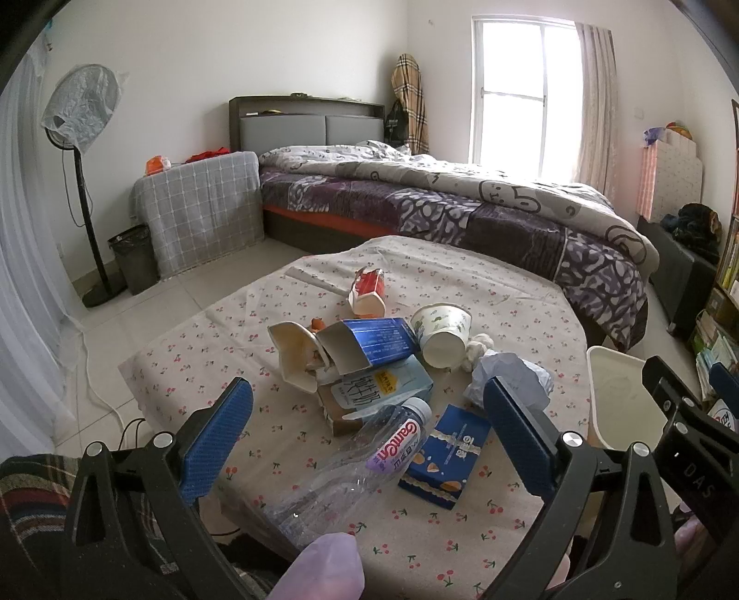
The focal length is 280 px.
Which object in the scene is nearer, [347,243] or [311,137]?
[347,243]

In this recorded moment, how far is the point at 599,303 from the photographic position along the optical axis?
51.3cm

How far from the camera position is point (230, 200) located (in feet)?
4.147

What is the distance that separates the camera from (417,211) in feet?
2.695

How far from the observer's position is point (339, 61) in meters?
1.769

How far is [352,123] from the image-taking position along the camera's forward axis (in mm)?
2038

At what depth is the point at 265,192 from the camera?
4.476 feet

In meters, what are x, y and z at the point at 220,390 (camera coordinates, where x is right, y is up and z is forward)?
(-0.188, -0.110, 0.313)

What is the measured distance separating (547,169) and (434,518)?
2.837 metres

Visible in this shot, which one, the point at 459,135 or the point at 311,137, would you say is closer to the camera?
the point at 311,137

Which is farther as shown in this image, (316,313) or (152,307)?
(152,307)

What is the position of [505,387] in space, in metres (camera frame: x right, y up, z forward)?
(0.049, -0.031, 0.093)

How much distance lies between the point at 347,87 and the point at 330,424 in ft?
8.566

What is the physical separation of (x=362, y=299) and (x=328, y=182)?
0.893 meters

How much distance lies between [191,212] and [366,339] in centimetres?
129.0

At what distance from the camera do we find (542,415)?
7.6 cm

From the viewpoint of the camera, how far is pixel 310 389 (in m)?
0.283

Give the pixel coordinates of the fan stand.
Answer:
(86, 194)
